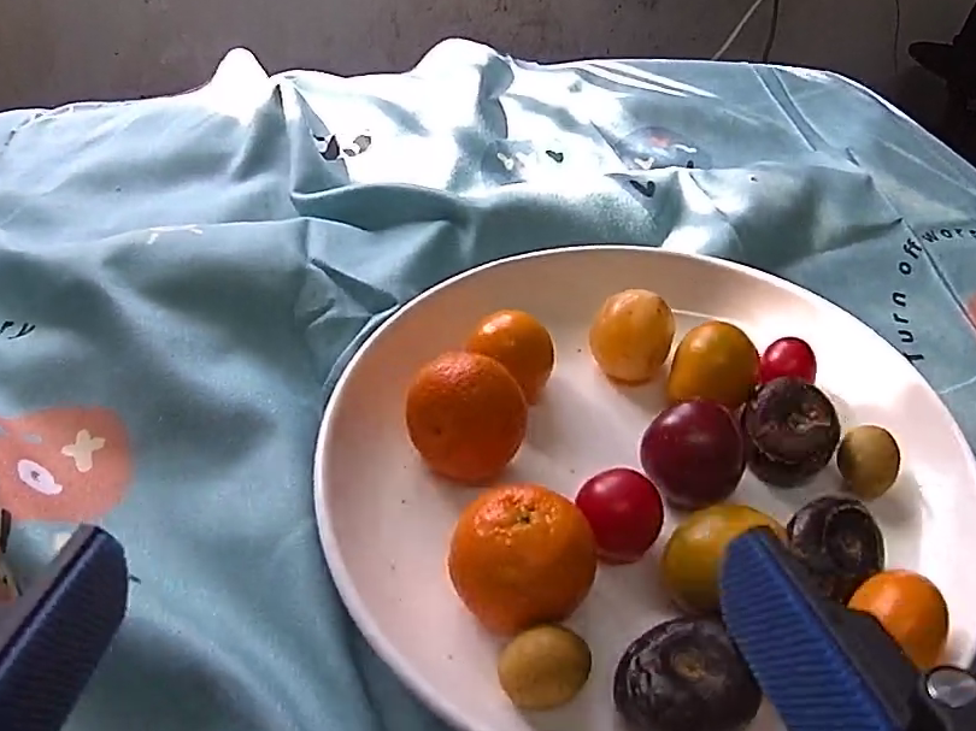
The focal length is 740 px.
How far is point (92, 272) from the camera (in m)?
0.310
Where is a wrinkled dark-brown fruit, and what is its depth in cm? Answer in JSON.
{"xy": [832, 536], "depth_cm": 21.6}
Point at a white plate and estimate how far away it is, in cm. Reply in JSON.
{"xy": [383, 514], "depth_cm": 24.7}
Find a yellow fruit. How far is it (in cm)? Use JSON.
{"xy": [631, 335], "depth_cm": 29.7}
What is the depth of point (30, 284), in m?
0.321
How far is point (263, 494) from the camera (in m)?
0.250
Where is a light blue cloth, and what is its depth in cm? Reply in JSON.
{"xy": [150, 281], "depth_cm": 31.7}
